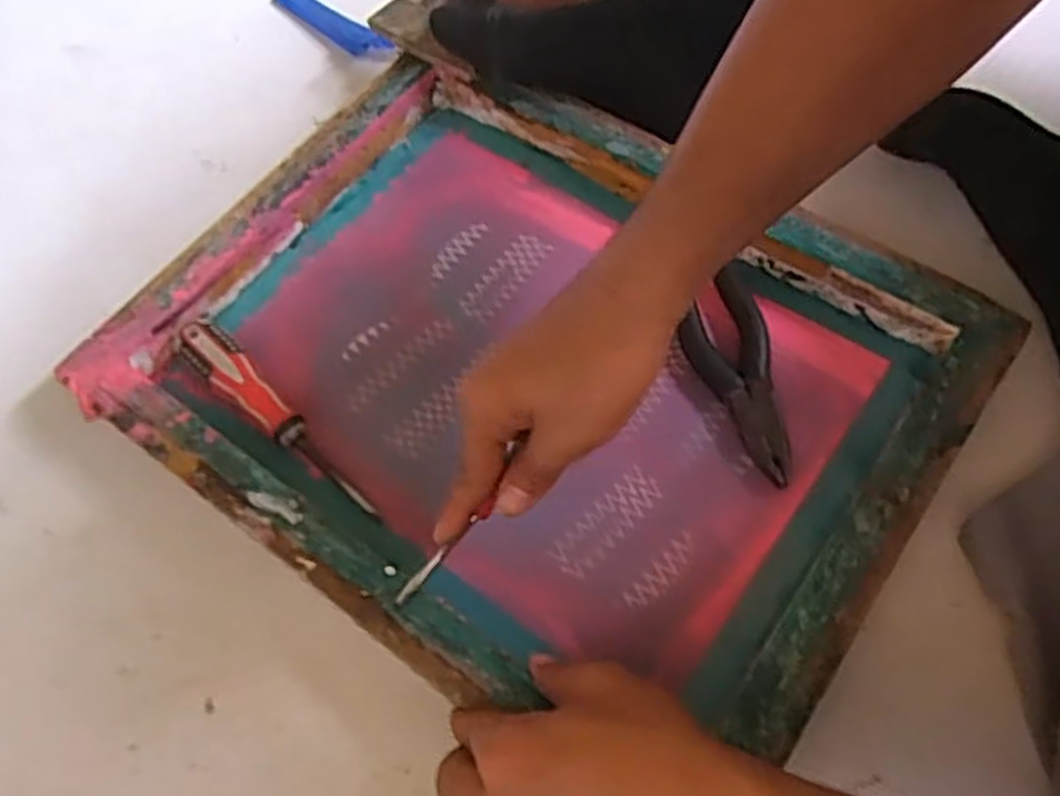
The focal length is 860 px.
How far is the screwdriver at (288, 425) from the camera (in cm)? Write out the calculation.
Edge pixels: (186, 326), (379, 519)
True size across the line of sight ≈ 16.5 cm
Apparent size = √((379 − 186)² + (519 − 326)²) = 273 px
Depth = focal length × true size ÷ apparent size = 860 × 16.5 ÷ 273 = 52.0 cm
